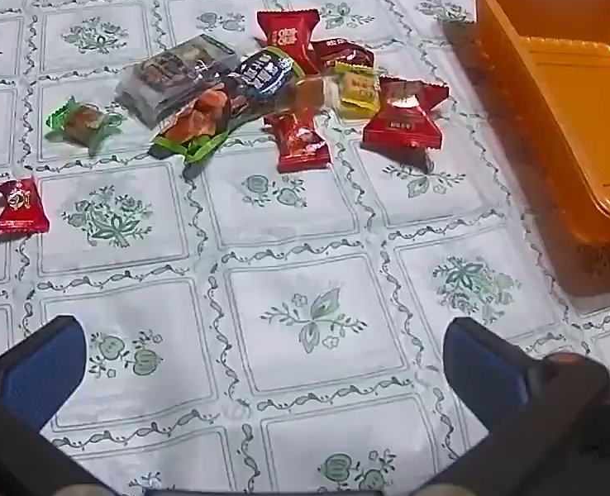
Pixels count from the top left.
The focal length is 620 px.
- camera-to-pixel (196,259) distance (centimeters): 33.9
- depth at pixel (345,5) (centimeters): 49.7
- viewer distance to pixel (572,165) (centimeters): 35.6
